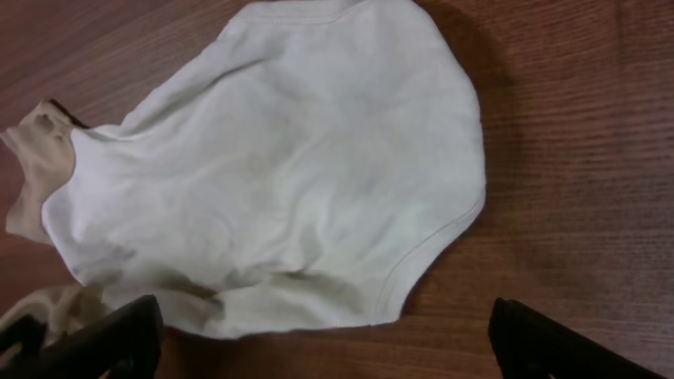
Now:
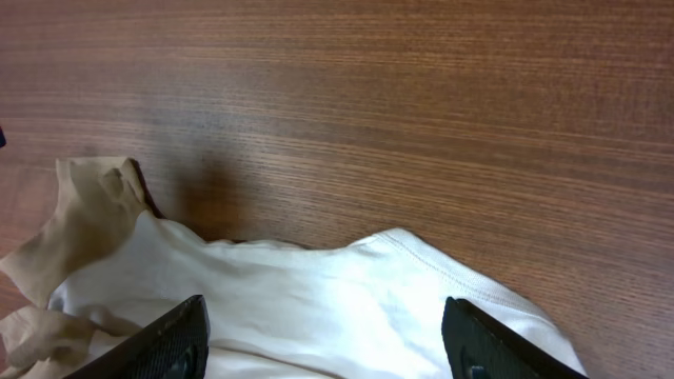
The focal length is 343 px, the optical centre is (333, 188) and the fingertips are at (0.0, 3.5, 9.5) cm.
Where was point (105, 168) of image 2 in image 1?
[33, 118]
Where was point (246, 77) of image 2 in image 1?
out of view
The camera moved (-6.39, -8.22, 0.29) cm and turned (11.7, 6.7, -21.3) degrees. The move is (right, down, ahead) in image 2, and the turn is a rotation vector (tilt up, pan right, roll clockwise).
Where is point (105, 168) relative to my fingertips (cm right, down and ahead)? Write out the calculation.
Same point in image 1: (33, 118)
Lens distortion: small
With the camera's turn undone = (33, 118) rotated by (-11.7, -6.7, 21.3) degrees = (12, 67)
Disparity in y = 67 - 168 = -101 px
Pixels from centre = 67 - 188 = -121 px
Depth = (focal length × move down - pixels from centre × move ahead) / disparity = (343 × (-8.22) - (-121) × 0.29) / (-101) = (-2819.46 - (-35.09)) / (-101) = -2784.37 / (-101) = 27.6 cm
Right of the camera ≈ -18.6 cm
Down from the camera ≈ -1.6 cm
From the fingertips = (right, down, depth) - fingertips = (-18.6, -1.6, 27.6) - (0.0, 3.5, 9.5) = (-18.6, -5.1, 18.1) cm
Would the fingertips close on that exact spot? no
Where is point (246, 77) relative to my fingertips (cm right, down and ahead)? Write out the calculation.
Same point in image 1: out of view, so can't triangulate
Depth by eye ≈ 25.1 cm
Right of the camera = (x - centre x) × depth / focal length = (246 - 333) × 25.1 / 343 = -6.4 cm
Down from the camera = (y - centre y) × depth / focal length = (77 - 188) × 25.1 / 343 = -8.1 cm
From the fingertips = (right, down, depth) - fingertips = (-6.4, -8.1, 25.1) - (0.0, 3.5, 9.5) = (-6.4, -11.6, 15.6) cm
Would the fingertips close on that exact spot? no
